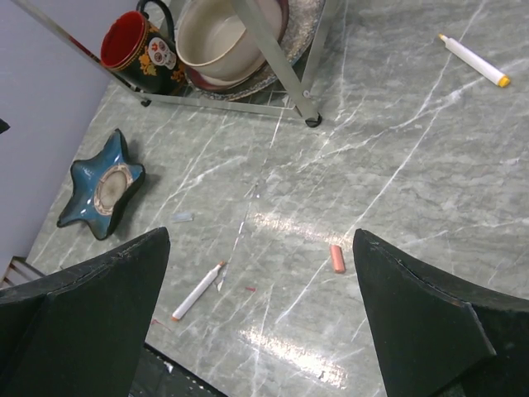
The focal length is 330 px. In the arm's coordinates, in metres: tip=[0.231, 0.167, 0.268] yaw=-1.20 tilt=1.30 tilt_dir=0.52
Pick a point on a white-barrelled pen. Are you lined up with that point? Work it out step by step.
White-barrelled pen: pixel (497, 76)
Going straight down, the gripper lands at: (375, 291)
Gap right in the image ≈ 0.164 m
Gap up in the image ≈ 0.229 m
Image right, in the arm's axes = (cos(yaw), sin(yaw)) = (cos(-1.20), sin(-1.20)) = (0.362, -0.932)
Image up, in the arm's axes = (-sin(yaw), cos(yaw)) = (0.932, 0.362)
Move = gap right · image right + gap up · image up = 0.164 · (0.362, -0.932) + 0.229 · (0.932, 0.362) = (0.273, -0.070) m
Goal = tip + move = (0.231, 0.167) + (0.273, -0.070) = (0.504, 0.097) m
Distance to move = √(0.273² + (-0.070)²) = 0.282 m
Lined up (within 0.02 m)? 0.282 ≥ 0.02, so no
